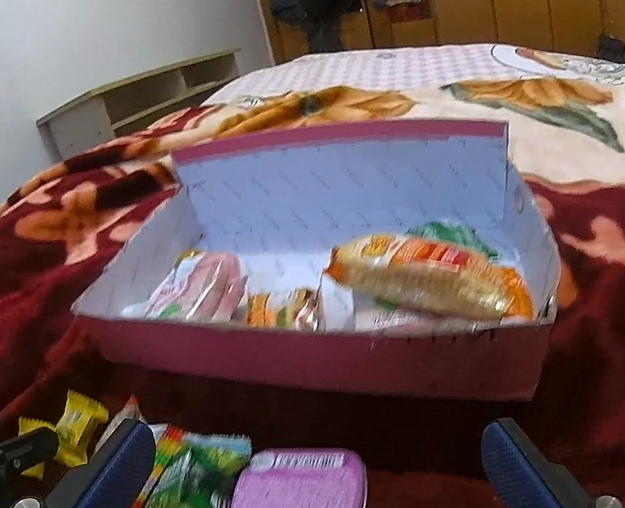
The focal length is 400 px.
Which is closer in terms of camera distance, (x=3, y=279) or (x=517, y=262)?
(x=517, y=262)

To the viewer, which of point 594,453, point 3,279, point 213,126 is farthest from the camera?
point 213,126

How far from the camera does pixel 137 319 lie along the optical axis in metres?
0.206

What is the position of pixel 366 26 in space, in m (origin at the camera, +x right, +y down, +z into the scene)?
(0.423, -1.869, 2.895)

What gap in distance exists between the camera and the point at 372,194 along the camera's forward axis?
0.311m

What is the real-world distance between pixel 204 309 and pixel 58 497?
0.531 ft

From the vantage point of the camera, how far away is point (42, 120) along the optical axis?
1.320 meters

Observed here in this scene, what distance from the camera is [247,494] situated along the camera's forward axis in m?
0.152

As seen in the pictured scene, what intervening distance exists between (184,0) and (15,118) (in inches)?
57.45

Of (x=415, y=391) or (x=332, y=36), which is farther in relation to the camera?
(x=332, y=36)

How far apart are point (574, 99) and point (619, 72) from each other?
12.03 inches

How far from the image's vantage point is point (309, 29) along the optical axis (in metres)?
3.014

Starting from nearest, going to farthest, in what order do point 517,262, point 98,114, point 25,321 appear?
point 517,262 → point 25,321 → point 98,114

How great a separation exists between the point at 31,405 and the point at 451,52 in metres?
1.042

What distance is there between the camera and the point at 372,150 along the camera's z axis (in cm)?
28.8

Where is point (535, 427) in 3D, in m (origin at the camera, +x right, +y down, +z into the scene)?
(0.106, 0.079, 0.156)

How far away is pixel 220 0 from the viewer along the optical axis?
251.0cm

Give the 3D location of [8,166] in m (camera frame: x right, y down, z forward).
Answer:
(-1.177, -0.384, 1.218)

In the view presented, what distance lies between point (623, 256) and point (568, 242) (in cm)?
4.5

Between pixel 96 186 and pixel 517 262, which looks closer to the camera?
pixel 517 262

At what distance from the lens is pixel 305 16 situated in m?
2.861

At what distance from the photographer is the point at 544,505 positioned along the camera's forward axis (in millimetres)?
61

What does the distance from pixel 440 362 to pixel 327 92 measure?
2.221ft
